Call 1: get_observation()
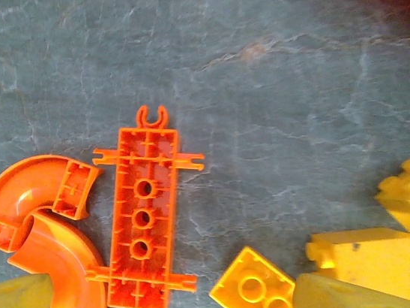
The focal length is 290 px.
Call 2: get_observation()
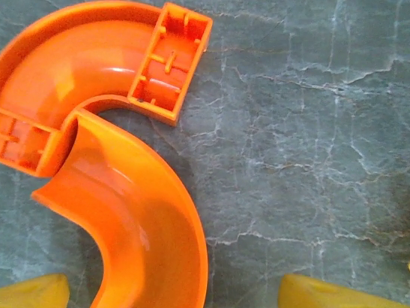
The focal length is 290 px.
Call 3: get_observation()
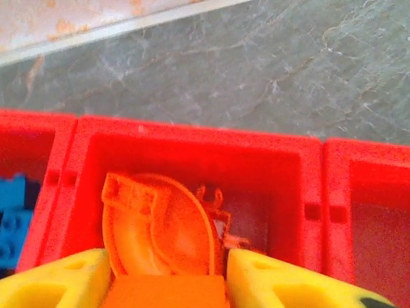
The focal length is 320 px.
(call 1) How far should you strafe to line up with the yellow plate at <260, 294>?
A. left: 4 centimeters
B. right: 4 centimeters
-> B
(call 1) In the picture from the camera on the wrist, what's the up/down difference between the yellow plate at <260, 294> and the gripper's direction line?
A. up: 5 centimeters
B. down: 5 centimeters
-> B
